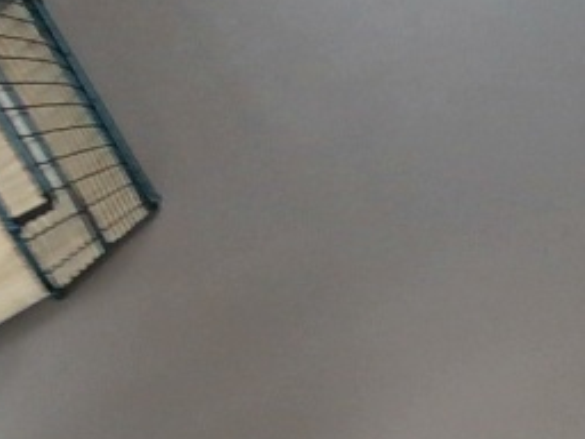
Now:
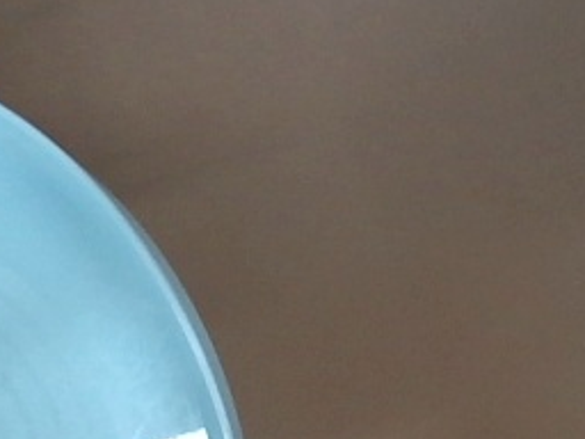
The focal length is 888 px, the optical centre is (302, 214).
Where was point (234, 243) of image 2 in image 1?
[498, 157]
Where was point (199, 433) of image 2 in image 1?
moved
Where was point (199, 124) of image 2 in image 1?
[442, 28]
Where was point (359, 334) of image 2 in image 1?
out of view
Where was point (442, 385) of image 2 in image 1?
out of view
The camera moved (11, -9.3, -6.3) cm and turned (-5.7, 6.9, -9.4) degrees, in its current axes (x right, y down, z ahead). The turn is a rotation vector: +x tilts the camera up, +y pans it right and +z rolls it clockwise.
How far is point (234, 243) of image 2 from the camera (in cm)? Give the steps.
Match in image 1: (498, 157)
Lens distortion: small
Without the rotation = (498, 157) rotated by (5.7, -6.9, 9.4) degrees = (404, 94)
Disparity in x = 404 - 234 = 170 px
Pixels from centre = 404 - 302 = 102 px
Depth = (focal length · move right - pixels from centre · move ahead) / disparity = (888 · 11 - 102 · (-6.3)) / 170 = (9768 - (-642.6)) / 170 = 10410.6 / 170 = 61.2 cm
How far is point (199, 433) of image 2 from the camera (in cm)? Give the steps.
Match in image 1: it moved, so can't triangulate
Estimated depth ≈ 16.4 cm
